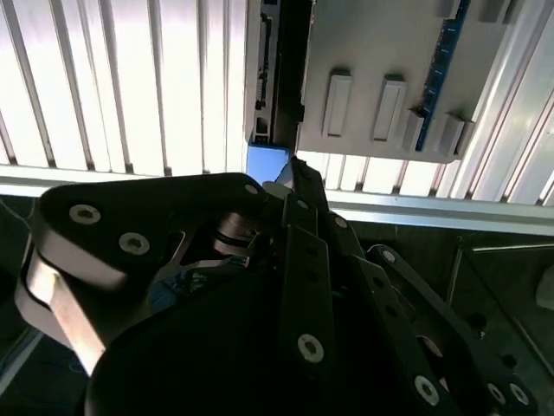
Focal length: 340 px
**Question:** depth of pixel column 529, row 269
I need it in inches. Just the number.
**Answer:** 47.9

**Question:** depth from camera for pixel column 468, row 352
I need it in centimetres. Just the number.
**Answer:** 8.8

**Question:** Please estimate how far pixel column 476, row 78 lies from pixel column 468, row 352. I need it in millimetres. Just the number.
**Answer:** 281

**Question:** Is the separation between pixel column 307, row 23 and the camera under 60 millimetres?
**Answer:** No

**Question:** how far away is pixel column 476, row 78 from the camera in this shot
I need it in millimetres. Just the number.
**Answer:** 292

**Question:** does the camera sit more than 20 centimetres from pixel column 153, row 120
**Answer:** Yes

